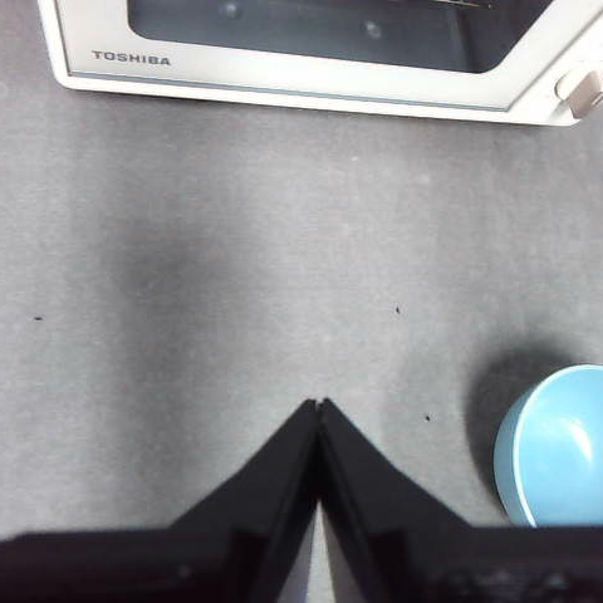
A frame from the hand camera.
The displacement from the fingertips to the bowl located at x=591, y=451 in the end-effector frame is 7.2in right, 6.2in down and 8.7in forward.
